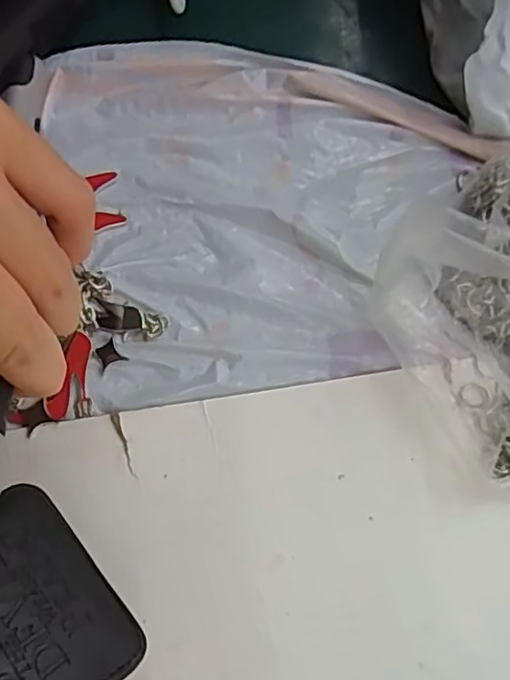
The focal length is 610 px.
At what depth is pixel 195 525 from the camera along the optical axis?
0.800 feet

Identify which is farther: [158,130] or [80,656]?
[158,130]

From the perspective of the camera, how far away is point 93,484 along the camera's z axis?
239mm

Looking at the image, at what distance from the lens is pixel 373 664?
0.236 meters

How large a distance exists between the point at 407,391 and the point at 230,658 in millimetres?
134

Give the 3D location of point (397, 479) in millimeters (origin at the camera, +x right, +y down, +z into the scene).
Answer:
(59, 60, 262)

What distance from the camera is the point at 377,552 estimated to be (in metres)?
0.250

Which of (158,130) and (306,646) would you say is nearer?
(306,646)

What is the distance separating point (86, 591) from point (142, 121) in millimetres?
214

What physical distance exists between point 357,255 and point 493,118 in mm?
82

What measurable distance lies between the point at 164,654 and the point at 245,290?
0.510ft

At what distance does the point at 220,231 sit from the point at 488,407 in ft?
0.458

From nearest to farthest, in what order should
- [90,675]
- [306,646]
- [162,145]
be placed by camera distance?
[90,675] < [306,646] < [162,145]

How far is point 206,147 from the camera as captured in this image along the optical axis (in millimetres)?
298

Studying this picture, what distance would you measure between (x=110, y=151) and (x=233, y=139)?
0.058 metres

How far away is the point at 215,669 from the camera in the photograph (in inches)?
8.96

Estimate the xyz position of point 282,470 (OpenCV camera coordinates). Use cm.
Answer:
(1.1, 5.6, 25.7)

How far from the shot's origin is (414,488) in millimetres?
261

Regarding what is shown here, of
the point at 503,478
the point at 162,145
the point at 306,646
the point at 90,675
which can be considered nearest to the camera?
the point at 90,675

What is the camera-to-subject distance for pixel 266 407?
0.264 meters

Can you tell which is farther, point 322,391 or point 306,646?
point 322,391

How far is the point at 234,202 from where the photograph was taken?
0.290 meters

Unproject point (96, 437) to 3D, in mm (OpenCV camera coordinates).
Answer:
(-66, 41, 247)
